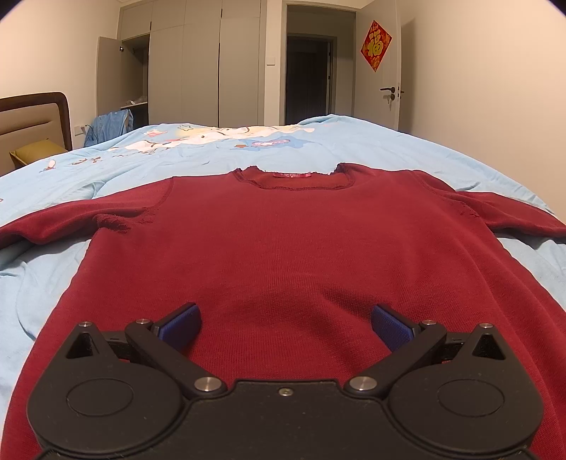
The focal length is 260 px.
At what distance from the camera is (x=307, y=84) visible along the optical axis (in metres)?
3.74

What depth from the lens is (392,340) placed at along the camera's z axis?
11.0 cm

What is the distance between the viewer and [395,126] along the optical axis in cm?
195.0

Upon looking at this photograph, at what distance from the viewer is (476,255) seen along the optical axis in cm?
18.5

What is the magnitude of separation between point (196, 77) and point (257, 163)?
100.86 inches

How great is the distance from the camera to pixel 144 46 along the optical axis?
2.24 m

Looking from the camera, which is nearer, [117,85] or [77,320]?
[77,320]

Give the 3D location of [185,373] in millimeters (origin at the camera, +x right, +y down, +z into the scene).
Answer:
(-28, 36, 63)

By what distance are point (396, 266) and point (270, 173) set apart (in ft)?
0.84

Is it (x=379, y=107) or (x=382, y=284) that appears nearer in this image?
(x=382, y=284)

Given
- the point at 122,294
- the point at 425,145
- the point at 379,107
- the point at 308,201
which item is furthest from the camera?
the point at 379,107

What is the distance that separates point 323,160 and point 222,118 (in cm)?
245.6

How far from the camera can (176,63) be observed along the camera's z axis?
2.18m

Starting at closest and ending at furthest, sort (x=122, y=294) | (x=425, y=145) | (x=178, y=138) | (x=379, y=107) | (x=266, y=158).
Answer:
(x=122, y=294) → (x=266, y=158) → (x=425, y=145) → (x=178, y=138) → (x=379, y=107)

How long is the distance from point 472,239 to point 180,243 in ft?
0.85

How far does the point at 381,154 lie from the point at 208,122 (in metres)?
2.48

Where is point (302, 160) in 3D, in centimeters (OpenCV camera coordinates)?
(3.3, -16.4, 51.5)

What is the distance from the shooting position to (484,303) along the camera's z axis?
132 millimetres

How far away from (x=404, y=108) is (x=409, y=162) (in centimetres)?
227.7

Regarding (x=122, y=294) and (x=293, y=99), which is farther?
(x=293, y=99)

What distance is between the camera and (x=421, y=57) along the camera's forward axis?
1759mm

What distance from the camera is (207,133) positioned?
1132mm

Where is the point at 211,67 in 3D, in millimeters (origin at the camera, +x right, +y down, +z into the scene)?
(-791, -1841, 2260)
